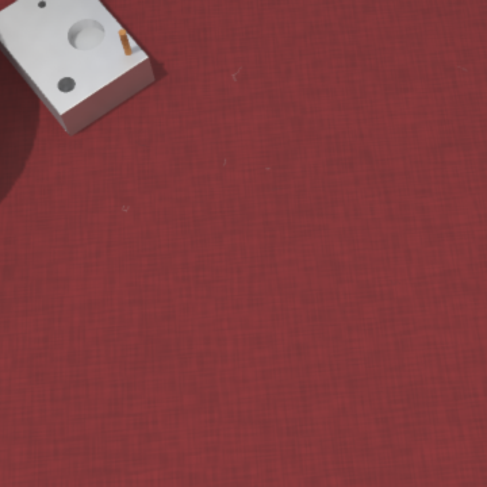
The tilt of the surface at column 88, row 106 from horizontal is 89°.
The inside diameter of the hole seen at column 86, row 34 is 2 cm.
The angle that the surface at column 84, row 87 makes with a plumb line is 89°.
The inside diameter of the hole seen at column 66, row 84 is 1 cm.
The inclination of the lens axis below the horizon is 68°.
